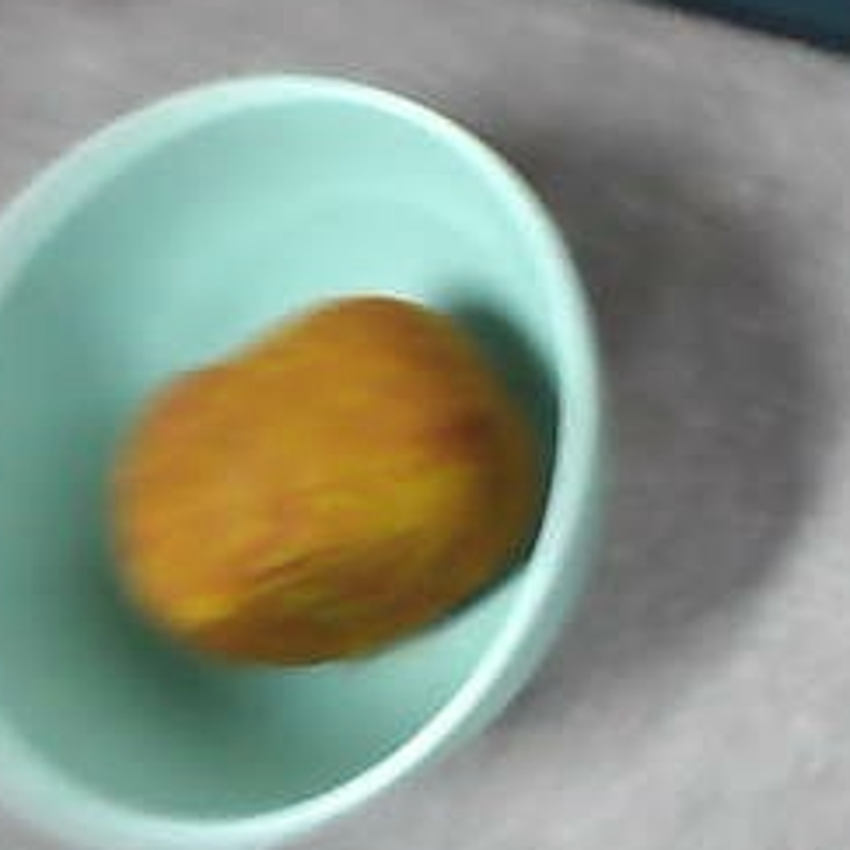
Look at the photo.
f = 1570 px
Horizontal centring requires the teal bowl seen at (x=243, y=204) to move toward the right.
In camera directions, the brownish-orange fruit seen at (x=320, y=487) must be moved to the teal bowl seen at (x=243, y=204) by 2 centimetres left, 5 centimetres up and 3 centimetres forward.
